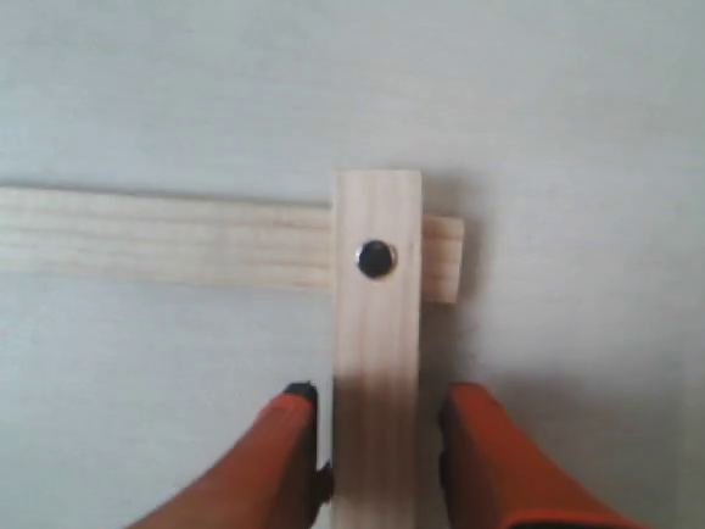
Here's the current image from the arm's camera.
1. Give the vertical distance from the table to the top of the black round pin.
2.1 centimetres
